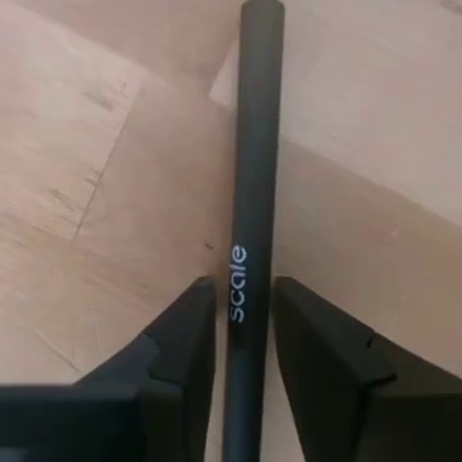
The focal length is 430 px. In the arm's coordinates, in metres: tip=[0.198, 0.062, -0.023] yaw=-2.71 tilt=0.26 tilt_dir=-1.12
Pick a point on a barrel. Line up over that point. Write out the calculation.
Barrel: at (237, 285)
Spot straight below the gripper: (252, 300)
Error right in the picture: about -0.005 m
Error up in the picture: about 0.007 m
Picture right, in the arm's axes = (cos(yaw), sin(yaw)) = (cos(-2.71), sin(-2.71)) = (-0.908, -0.418)
Picture up, in the arm's axes = (-sin(yaw), cos(yaw)) = (0.418, -0.908)
Move = error right * picture right + error up * picture up = -0.005 * (-0.908, -0.418) + 0.007 * (0.418, -0.908) = (0.007, -0.004) m
Target = tip + move = (0.198, 0.062) + (0.007, -0.004) = (0.205, 0.058) m
Distance to move = sqrt(0.007^2 + (-0.004)^2) = 0.008 m
Already lined up (within 0.02 m)? 0.008 < 0.02, so yes
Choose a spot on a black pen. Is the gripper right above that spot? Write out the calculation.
Black pen: at (250, 189)
Spot straight below the gripper: (252, 300)
Error right in the picture: about -0.003 m
Error up in the picture: about 0.028 m
Picture right, in the arm's axes = (cos(yaw), sin(yaw)) = (cos(-2.71), sin(-2.71)) = (-0.908, -0.418)
Picture up, in the arm's axes = (-sin(yaw), cos(yaw)) = (0.418, -0.908)
Move = error right * picture right + error up * picture up = -0.003 * (-0.908, -0.418) + 0.028 * (0.418, -0.908) = (0.014, -0.024) m
Target = tip + move = (0.198, 0.062) + (0.014, -0.024) = (0.212, 0.038) m
Distance to move = sqrt(0.014^2 + (-0.024)^2) = 0.028 m
Lined up (within 0.02 m)? 0.028 >= 0.02, so no
